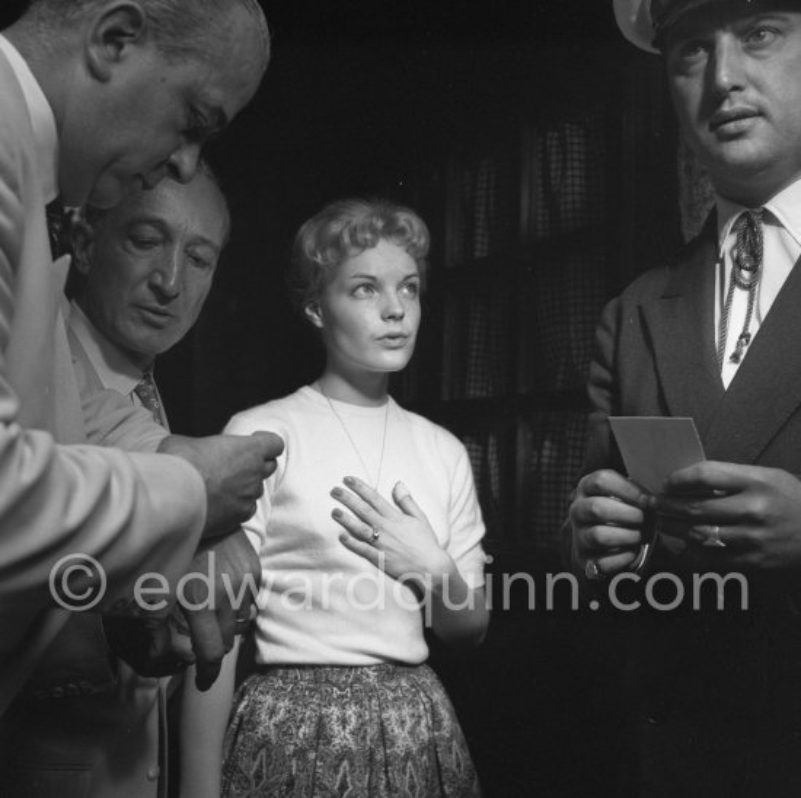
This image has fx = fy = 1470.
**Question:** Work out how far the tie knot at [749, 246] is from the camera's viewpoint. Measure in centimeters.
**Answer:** It's about 168.3 cm away.

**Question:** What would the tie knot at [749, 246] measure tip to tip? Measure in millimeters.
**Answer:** It's 89 mm long.

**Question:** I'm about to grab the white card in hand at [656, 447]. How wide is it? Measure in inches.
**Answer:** It measures about 3.9 in.

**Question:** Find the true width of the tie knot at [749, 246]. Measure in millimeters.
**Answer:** Maybe 34 mm.

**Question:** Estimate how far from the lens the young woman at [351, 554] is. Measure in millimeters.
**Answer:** Approximately 1744 mm.

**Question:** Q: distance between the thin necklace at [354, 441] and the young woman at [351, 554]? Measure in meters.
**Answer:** About 0.138 m.

